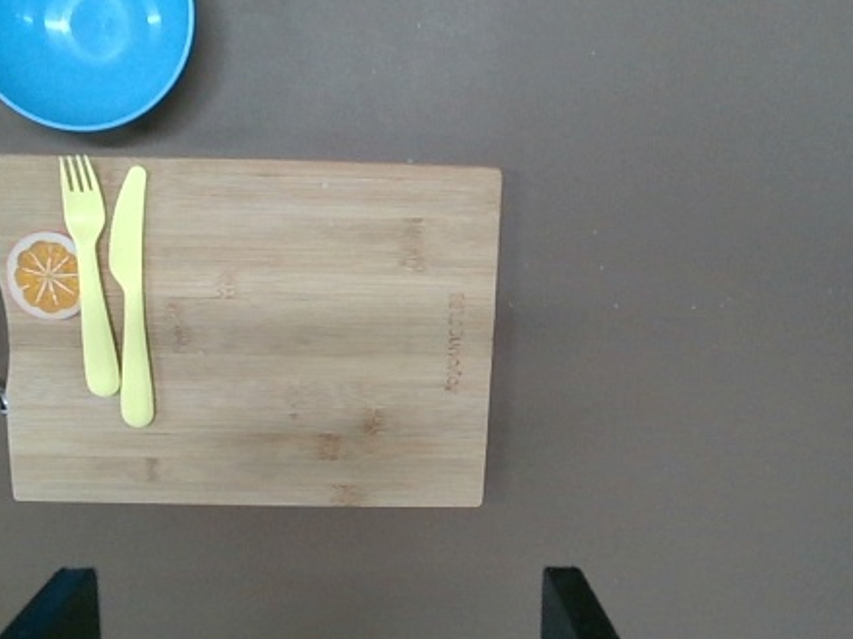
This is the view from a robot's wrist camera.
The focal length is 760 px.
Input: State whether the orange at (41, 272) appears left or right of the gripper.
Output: That's left.
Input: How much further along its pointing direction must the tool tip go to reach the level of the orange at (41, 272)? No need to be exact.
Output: About 33cm along the axis.
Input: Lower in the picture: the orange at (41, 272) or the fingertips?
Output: The fingertips are lower in the picture.
